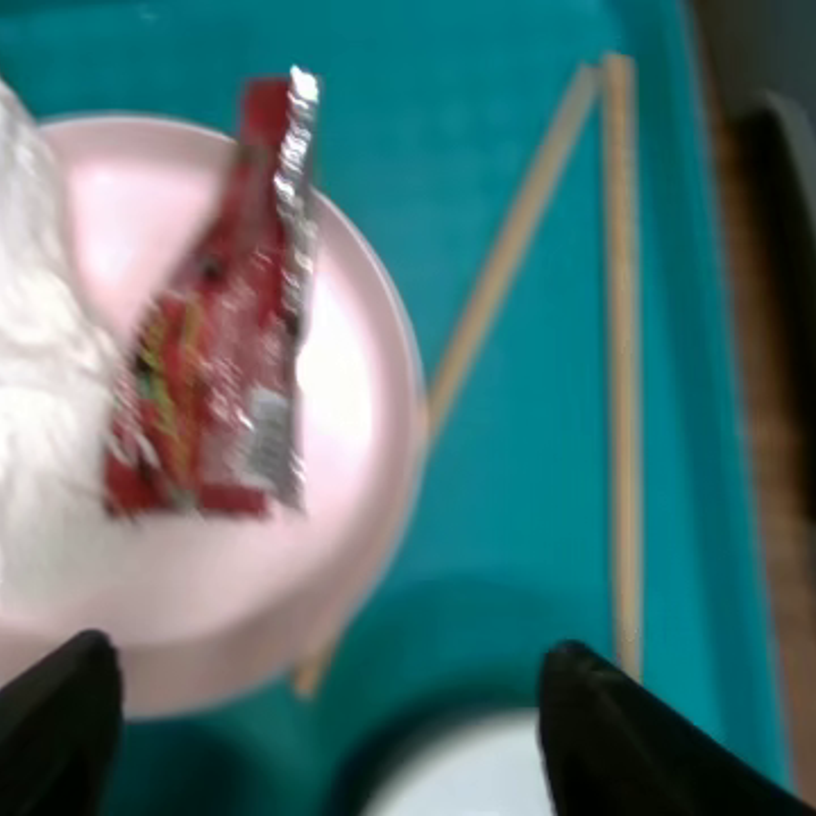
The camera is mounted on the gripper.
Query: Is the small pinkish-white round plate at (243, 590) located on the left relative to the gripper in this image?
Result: yes
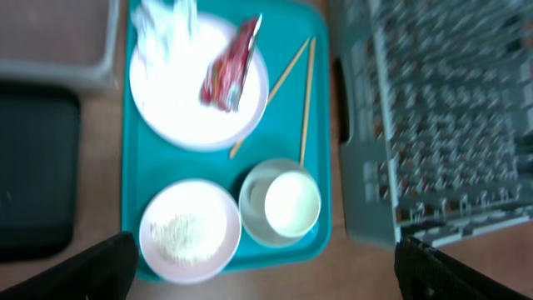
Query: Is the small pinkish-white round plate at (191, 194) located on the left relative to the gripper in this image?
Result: yes
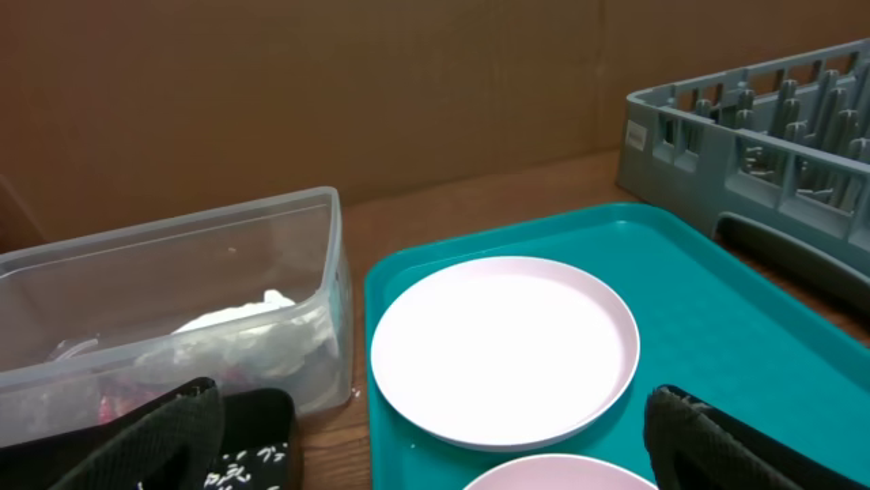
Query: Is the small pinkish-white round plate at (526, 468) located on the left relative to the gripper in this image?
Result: no
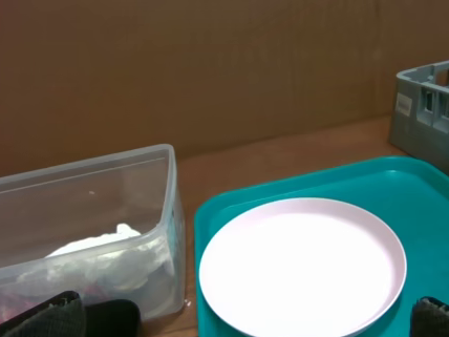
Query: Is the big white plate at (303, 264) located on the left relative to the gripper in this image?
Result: no
